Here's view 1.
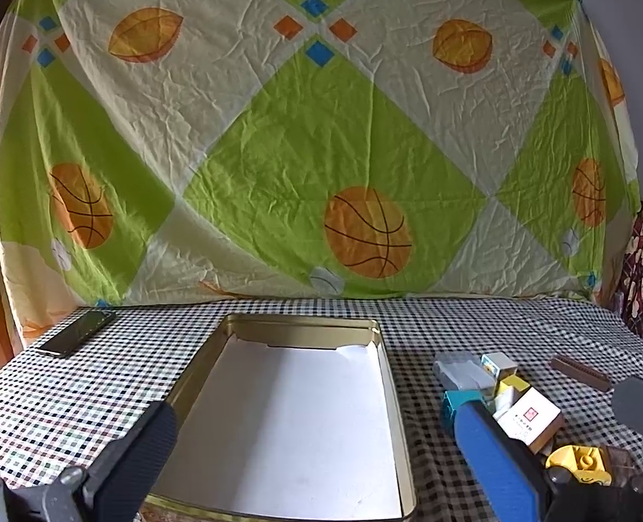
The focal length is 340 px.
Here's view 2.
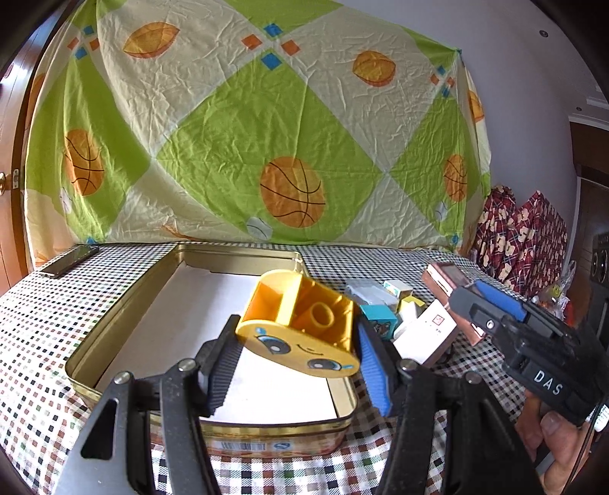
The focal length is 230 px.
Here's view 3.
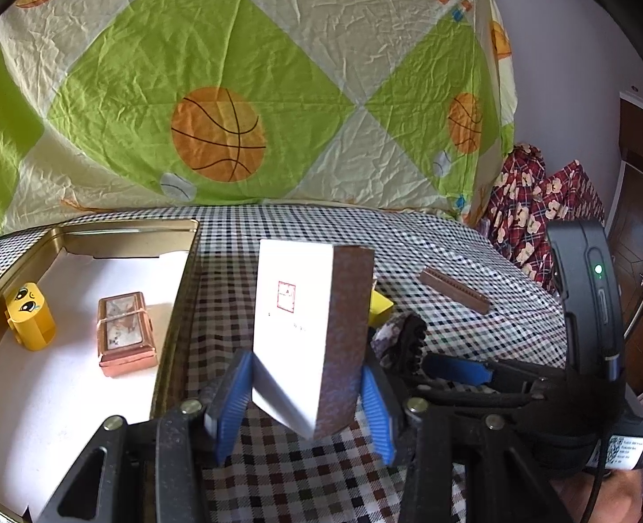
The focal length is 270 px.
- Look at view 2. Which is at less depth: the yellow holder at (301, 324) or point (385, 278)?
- The yellow holder at (301, 324).
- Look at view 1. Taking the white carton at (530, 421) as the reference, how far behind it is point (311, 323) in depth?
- Approx. 8.2 in.
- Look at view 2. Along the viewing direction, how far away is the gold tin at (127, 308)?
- Approx. 7.3 in.
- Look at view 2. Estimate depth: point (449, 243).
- Approx. 26.4 in.
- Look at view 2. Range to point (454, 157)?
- Approx. 22.9 in.
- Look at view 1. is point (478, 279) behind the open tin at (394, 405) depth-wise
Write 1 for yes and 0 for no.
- 1
